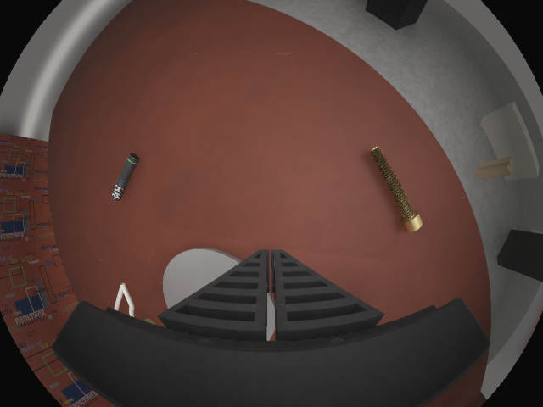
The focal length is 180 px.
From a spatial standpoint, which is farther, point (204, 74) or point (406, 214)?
point (204, 74)

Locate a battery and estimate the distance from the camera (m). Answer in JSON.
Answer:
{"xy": [125, 176], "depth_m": 0.116}

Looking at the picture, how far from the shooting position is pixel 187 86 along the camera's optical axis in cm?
11.4

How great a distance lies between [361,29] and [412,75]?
590 mm

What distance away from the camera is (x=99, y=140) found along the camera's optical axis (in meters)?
0.138

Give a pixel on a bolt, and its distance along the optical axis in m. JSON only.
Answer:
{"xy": [394, 186], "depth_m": 0.082}

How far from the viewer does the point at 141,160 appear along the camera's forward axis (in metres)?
0.122

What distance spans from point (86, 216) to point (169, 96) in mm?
184

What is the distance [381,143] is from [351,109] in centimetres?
2.7

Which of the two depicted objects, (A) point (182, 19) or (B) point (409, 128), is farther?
(A) point (182, 19)

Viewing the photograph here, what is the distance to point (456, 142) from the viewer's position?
0.791 m

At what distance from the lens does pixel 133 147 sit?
12.4 cm

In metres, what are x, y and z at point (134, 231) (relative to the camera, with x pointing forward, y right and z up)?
(0.124, -0.118, -0.024)

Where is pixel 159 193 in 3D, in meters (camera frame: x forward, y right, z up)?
(0.118, -0.084, 0.007)

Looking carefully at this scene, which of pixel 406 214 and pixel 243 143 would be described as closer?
pixel 406 214

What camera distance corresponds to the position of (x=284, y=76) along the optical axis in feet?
0.330

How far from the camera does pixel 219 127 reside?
10.8cm

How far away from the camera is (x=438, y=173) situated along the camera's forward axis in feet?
0.273

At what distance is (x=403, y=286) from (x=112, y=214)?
251 millimetres
